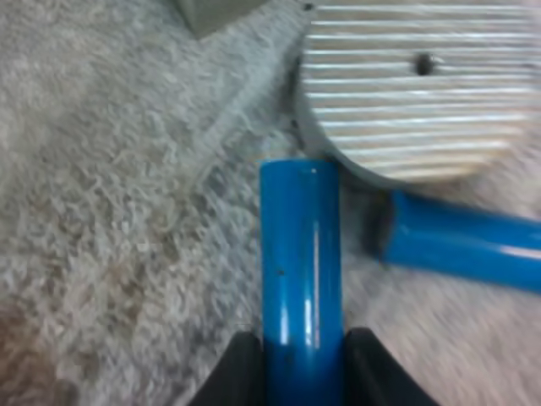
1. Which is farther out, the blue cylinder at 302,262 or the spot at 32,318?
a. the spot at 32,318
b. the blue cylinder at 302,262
a.
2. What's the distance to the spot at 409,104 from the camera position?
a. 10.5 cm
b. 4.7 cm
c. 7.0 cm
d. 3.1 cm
a.
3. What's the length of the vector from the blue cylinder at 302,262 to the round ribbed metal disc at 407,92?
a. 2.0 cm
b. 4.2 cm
b.
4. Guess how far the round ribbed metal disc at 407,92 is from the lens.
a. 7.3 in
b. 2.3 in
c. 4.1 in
c.
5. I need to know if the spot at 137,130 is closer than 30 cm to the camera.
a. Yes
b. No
a.
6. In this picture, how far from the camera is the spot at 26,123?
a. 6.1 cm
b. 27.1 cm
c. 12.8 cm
c.
